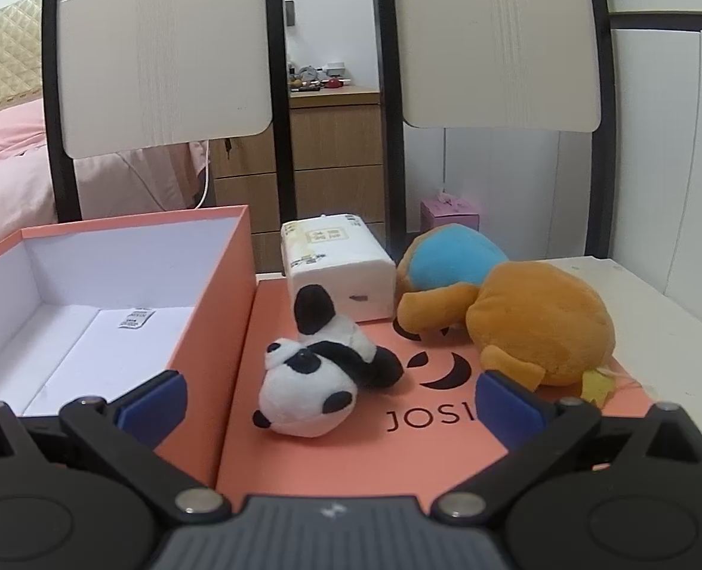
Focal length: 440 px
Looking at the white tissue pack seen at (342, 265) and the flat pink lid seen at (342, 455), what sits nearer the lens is the flat pink lid.
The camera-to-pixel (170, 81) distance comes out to 47.4 centimeters.
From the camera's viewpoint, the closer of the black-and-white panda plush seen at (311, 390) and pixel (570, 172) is the black-and-white panda plush seen at (311, 390).
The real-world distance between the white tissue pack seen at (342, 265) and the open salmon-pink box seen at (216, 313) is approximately 11.3 centimeters.
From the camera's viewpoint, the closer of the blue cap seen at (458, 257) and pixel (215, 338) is pixel (215, 338).
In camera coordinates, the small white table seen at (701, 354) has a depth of 35.4 centimeters.
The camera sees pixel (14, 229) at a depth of 42.7 centimeters.
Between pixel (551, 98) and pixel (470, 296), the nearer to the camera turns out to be pixel (470, 296).
